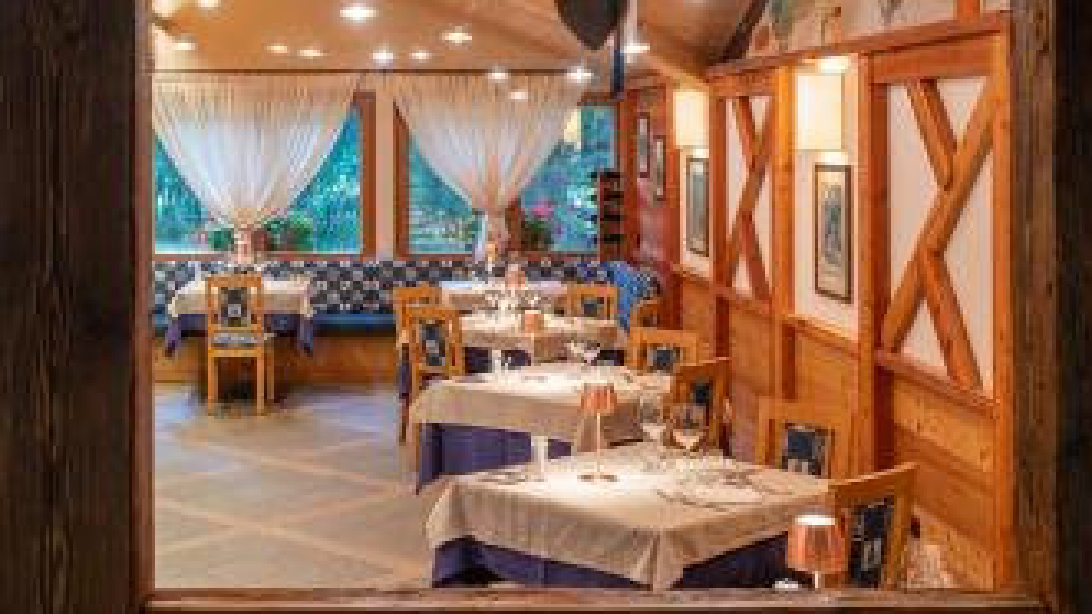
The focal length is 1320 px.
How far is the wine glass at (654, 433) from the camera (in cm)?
456.6
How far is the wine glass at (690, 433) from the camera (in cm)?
457.4
